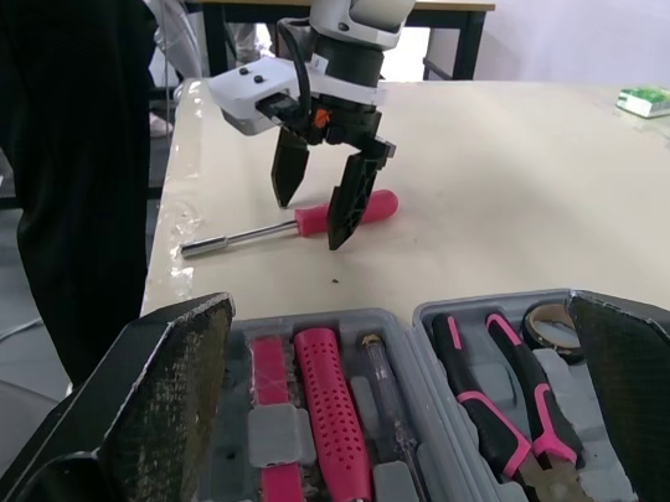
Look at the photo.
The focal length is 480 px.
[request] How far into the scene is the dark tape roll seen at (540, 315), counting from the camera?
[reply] 11.6 inches.
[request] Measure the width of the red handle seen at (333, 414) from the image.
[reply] 0.8 inches.
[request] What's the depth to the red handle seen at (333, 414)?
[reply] 8.9 inches.
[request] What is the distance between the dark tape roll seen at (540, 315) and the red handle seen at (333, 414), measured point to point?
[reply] 5.8 inches.
